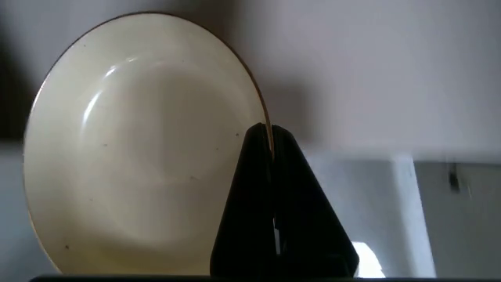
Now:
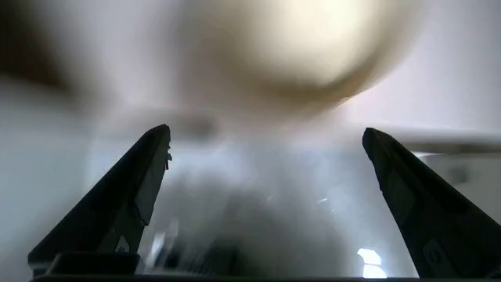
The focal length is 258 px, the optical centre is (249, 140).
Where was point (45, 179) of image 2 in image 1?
[24, 197]
